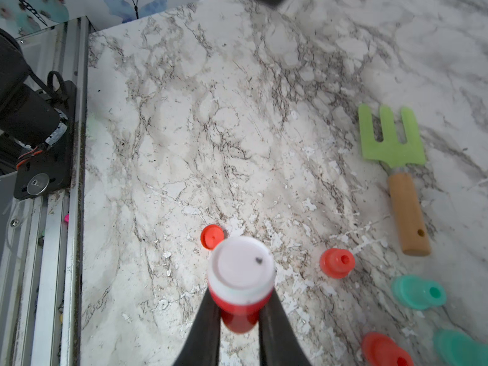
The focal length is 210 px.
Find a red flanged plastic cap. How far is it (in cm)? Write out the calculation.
Pixel: (213, 235)
Endpoints: (202, 244), (220, 227)
Size in the image = √((220 − 202)² + (244 − 227)²) = 25 px
Real size ≈ 2.7 cm
Distance = focal length × real size / size in the image = 210 × 2.7 / 25 = 22.7 cm
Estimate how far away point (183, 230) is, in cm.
24.8
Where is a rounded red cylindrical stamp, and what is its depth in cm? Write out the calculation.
Pixel: (227, 269)
Endpoints: (208, 284), (273, 284)
Size in the image = 273 − 208 = 65 px
Real size ≈ 2.3 cm
Distance = focal length × real size / size in the image = 210 × 2.3 / 65 = 7.4 cm
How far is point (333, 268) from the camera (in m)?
0.190
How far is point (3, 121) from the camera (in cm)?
25.3
